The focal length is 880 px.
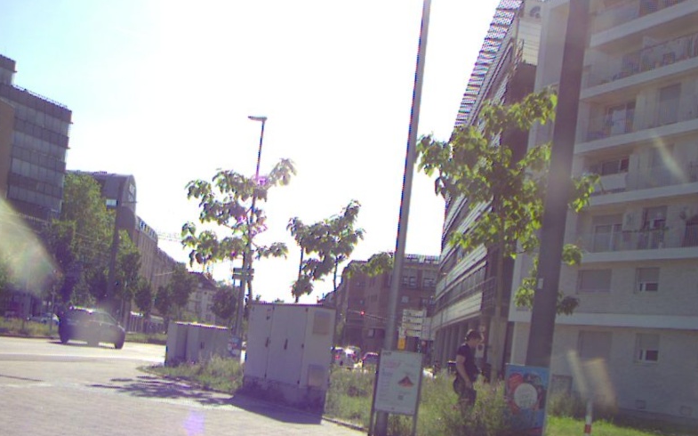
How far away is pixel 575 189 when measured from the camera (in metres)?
15.0

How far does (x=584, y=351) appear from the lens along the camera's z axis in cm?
4740

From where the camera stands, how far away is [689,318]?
136ft

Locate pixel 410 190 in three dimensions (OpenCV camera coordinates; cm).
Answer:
(85, -35, 1339)

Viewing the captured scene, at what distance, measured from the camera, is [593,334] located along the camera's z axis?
47.3 m

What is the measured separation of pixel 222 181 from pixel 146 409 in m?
11.9

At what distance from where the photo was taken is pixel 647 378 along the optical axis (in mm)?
43502

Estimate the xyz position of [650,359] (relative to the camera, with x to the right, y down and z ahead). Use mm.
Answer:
(13995, 6576, 44013)

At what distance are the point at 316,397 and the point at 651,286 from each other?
31659 mm

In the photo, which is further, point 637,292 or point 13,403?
point 637,292

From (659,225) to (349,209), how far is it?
20083 mm

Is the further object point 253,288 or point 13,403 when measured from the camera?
point 253,288

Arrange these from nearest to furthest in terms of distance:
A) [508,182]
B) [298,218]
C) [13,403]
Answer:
[13,403], [508,182], [298,218]

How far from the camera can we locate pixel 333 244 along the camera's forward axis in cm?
3287

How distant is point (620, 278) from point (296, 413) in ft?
109

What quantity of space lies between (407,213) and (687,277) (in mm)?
32164

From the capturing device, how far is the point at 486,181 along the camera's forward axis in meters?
17.1

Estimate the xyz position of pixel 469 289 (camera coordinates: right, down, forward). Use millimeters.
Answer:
(8218, 4910, 63342)

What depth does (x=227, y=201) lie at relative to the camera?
24.6m

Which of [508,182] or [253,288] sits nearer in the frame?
[508,182]

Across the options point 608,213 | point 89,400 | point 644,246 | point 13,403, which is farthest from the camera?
point 608,213

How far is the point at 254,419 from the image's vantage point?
1344 cm

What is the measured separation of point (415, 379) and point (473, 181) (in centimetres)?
403
